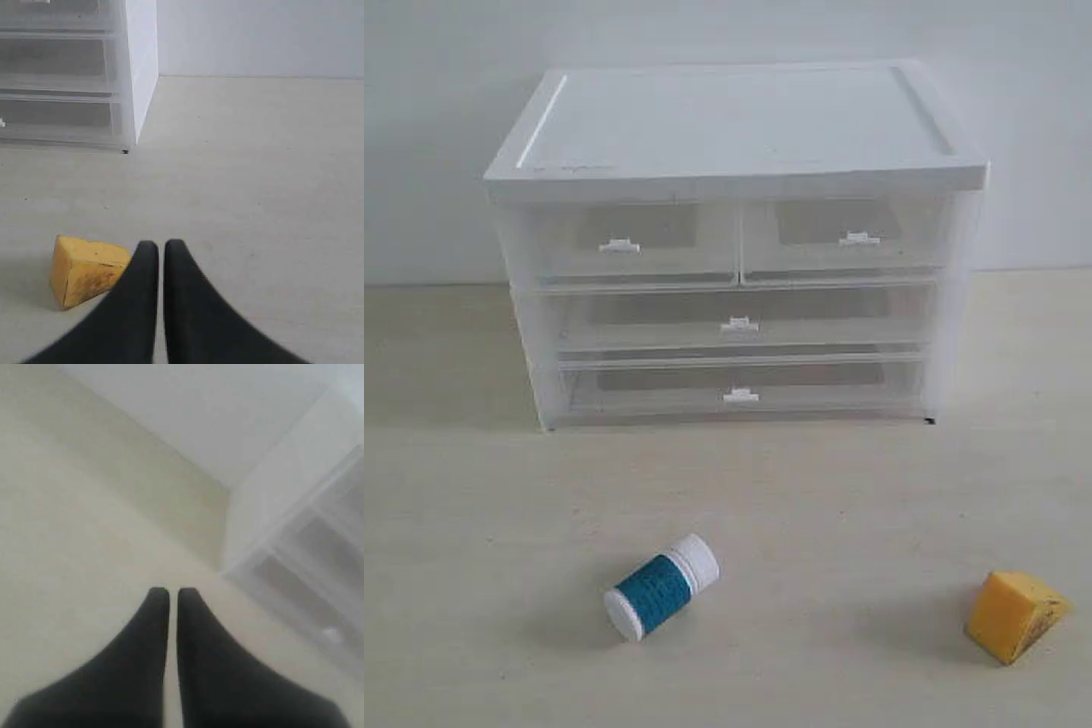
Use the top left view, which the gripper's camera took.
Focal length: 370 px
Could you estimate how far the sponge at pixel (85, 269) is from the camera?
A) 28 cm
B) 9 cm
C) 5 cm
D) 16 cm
A)
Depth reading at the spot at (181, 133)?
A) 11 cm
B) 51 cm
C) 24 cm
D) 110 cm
B)
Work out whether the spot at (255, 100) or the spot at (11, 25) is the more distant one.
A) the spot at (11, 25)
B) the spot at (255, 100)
B)
